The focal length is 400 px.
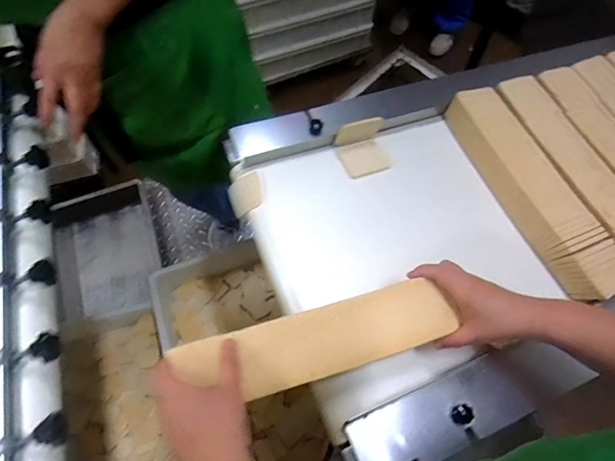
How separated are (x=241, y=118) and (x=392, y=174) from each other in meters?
0.306

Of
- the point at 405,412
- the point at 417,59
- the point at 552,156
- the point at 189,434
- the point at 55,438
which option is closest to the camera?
the point at 189,434

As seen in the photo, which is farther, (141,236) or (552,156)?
(141,236)

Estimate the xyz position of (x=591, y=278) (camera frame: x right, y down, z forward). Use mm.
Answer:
(397, 67, 562)

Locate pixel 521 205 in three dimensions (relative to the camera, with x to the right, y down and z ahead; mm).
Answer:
(333, -39, 627)

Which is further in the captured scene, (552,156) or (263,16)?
(263,16)

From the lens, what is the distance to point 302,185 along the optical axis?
0.646 m

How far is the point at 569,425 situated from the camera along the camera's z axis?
503mm

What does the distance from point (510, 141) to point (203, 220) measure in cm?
113.1

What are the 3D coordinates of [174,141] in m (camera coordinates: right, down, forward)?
(-0.249, -0.168, 0.757)

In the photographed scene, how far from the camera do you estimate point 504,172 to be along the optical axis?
24.58 inches

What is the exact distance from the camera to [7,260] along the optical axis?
516mm

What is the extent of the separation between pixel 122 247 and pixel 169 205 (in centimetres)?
23.0

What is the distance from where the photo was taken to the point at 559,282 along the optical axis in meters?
0.597

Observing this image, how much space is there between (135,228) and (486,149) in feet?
4.129

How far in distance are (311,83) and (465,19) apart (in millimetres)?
697

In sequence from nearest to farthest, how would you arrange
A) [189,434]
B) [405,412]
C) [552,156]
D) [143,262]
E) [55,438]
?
[189,434], [55,438], [405,412], [552,156], [143,262]

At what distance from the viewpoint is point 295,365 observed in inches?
17.76

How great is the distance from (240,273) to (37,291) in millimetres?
726

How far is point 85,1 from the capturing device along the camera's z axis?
49.6 centimetres

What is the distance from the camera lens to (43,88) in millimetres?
528

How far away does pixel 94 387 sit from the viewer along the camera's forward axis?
1230 mm
